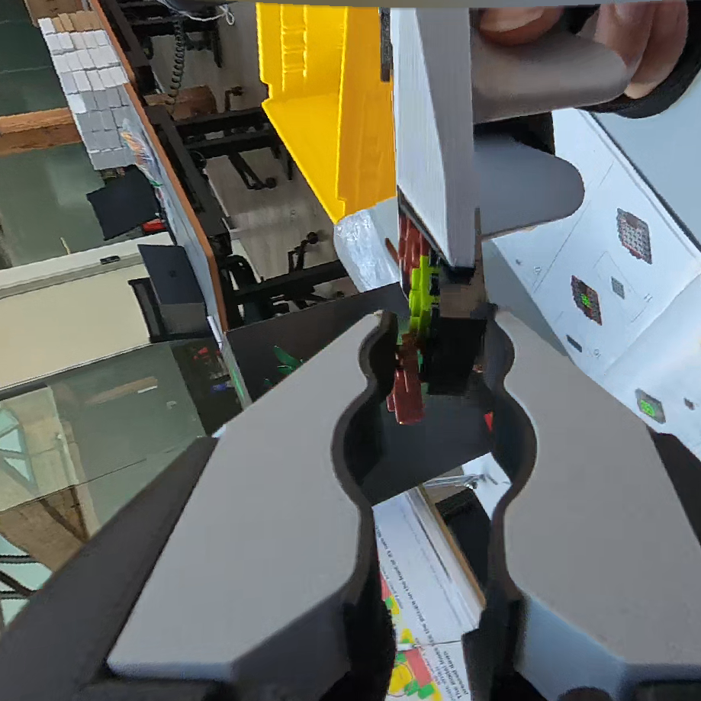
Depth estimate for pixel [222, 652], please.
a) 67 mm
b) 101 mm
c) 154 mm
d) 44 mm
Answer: a
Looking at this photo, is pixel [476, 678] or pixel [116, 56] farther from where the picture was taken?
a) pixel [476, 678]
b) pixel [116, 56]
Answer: b
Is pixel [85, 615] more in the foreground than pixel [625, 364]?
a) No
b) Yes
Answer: b
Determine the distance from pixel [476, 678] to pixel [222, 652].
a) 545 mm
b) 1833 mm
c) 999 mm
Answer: a
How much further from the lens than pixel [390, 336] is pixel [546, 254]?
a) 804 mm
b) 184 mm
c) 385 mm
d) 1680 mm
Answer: c
